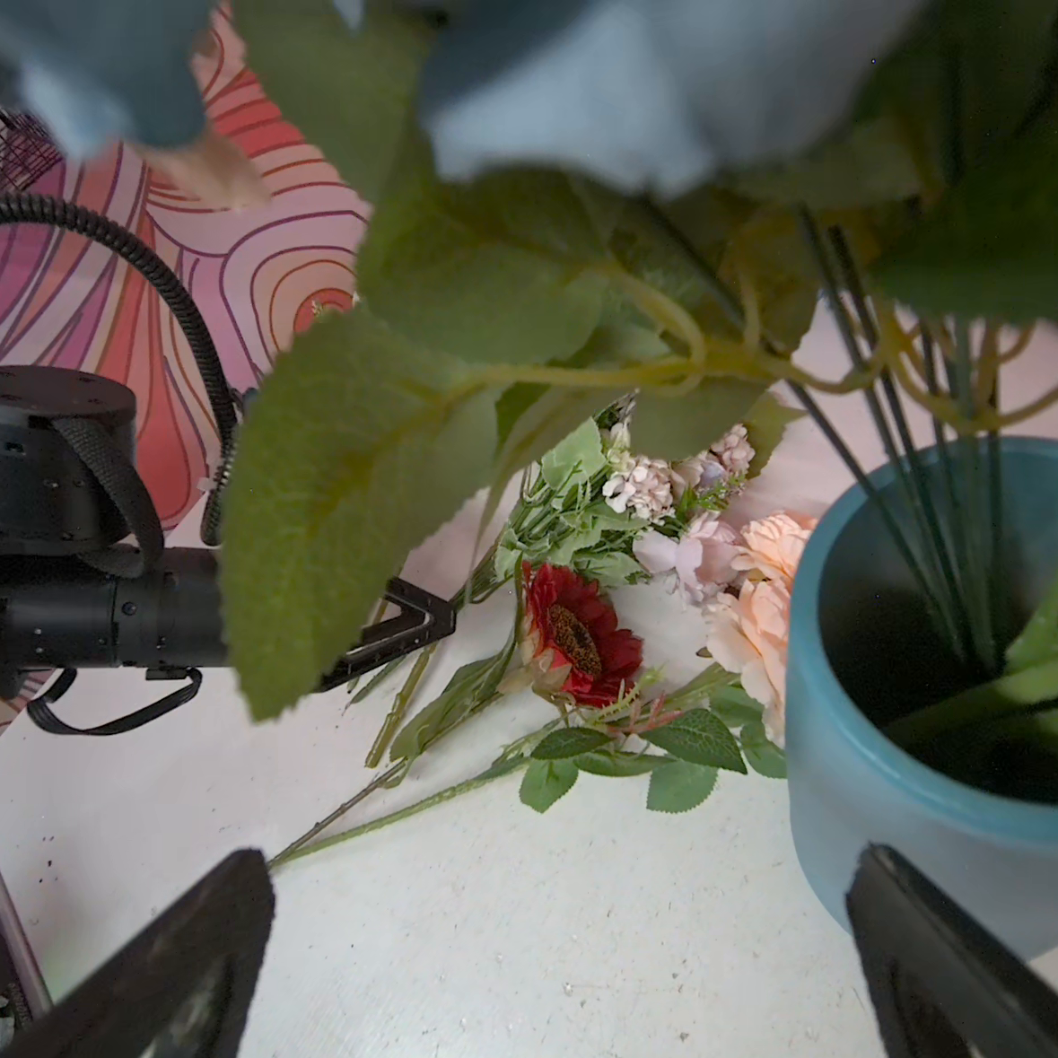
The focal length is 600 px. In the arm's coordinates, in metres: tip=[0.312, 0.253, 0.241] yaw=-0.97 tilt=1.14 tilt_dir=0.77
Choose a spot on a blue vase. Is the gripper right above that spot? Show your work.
Blue vase: at (1027, 846)
Going straight down, the gripper lands at: (731, 966)
Offset right in the image ≈ 0.077 m
Offset up in the image ≈ 0.007 m
Image right, in the arm's axes = (cos(yaw), sin(yaw)) = (cos(-0.97), sin(-0.97)) = (0.565, -0.825)
Image up, in the arm's axes = (-sin(yaw), cos(yaw)) = (0.825, 0.565)
Move = offset right · image right + offset up · image up = 0.077 · (0.565, -0.825) + 0.007 · (0.825, 0.565) = (0.049, -0.060) m
New position = tip + move = (0.312, 0.253) + (0.049, -0.060) = (0.361, 0.193) m
Length of the move = √(0.049² + (-0.060)²) = 0.077 m
Lined up (within 0.02 m)? 0.077 ≥ 0.02, so no
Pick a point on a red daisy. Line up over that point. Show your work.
Red daisy: at (585, 660)
Going straight down, the gripper lands at: (731, 966)
Offset right in the image ≈ -0.050 m
Offset up in the image ≈ 0.127 m
Image right, in the arm's axes = (cos(yaw), sin(yaw)) = (cos(-0.97), sin(-0.97)) = (0.565, -0.825)
Image up, in the arm's axes = (-sin(yaw), cos(yaw)) = (0.825, 0.565)
Move = offset right · image right + offset up · image up = -0.050 · (0.565, -0.825) + 0.127 · (0.825, 0.565) = (0.077, 0.113) m
New position = tip + move = (0.312, 0.253) + (0.077, 0.113) = (0.389, 0.366) m
Length of the move = √(0.077² + 0.113²) = 0.137 m
Lined up before moving (within 0.02 m)? 0.137 ≥ 0.02, so no
